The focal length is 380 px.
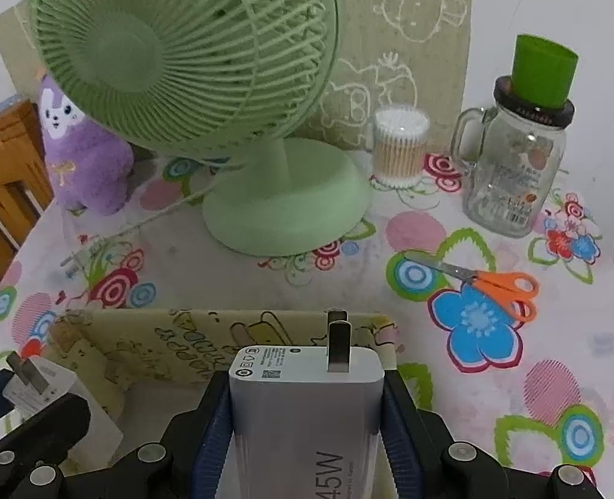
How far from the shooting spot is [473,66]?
35.1 cm

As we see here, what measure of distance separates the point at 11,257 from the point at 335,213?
769mm

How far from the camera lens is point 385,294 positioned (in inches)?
11.82

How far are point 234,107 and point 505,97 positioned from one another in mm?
210

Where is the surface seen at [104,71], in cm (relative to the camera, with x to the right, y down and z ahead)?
(-11.4, -10.5, 17.5)

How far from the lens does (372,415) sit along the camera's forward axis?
102mm

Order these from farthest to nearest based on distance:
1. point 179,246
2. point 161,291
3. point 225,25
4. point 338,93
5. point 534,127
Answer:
point 338,93, point 179,246, point 161,291, point 534,127, point 225,25

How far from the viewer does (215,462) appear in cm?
8.3

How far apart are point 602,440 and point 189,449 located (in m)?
0.29

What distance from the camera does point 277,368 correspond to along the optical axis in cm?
10.7

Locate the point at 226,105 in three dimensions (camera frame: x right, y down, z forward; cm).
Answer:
(-4.4, -8.1, 19.5)

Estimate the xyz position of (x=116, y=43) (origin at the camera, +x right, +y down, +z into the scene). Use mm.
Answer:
(-100, -112, 159)

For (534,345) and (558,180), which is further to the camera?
(558,180)

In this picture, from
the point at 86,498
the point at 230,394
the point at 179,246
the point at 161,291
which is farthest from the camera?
the point at 179,246

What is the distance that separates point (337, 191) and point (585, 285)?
0.863 ft

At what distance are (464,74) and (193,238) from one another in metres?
0.34

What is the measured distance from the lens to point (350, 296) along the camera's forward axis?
0.996 ft

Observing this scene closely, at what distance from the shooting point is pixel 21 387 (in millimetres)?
117

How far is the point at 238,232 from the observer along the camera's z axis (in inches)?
13.82

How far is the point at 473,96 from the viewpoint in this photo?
378 mm

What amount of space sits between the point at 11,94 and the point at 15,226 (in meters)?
0.28

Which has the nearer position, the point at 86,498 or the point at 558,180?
the point at 86,498

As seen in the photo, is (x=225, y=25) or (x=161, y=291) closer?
(x=225, y=25)
